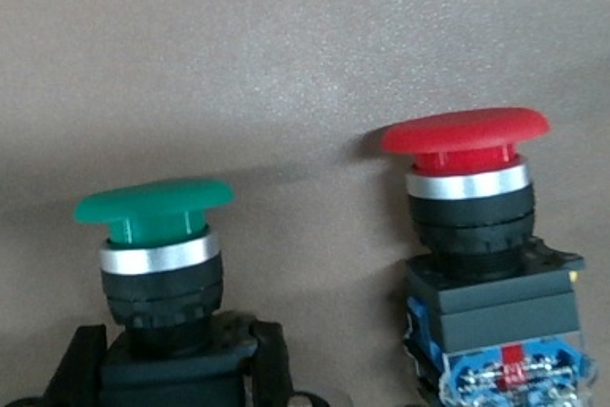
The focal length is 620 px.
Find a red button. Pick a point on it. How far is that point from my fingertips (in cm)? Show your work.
Where the fingertips would meet: pixel (177, 357), depth ≈ 16.4 cm
Red button: pixel (469, 140), depth ≈ 14.2 cm
Ahead = object depth − fingertip depth = 14.2 − 16.4 = -2.2 cm
Right of the fingertips ≈ 6.9 cm
Down from the fingertips ≈ -5.8 cm
Total distance = √(ahead² + right² + down²) = √((-2.2)² + 6.9² + (-5.8)²) = 9.3 cm
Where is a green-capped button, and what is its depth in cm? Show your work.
Location: (156, 214)
Opposite edges: (150, 184), (160, 245)
Size in pixels = √((160 − 150)² + (245 − 184)²) = 62 px
True size ≈ 1.5 cm
Distance from the camera = focal length × true size / size in pixels = 620 × 1.5 / 62 = 15.0 cm
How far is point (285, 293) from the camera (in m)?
0.169
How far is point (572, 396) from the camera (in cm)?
14.2
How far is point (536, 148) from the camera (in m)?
0.169
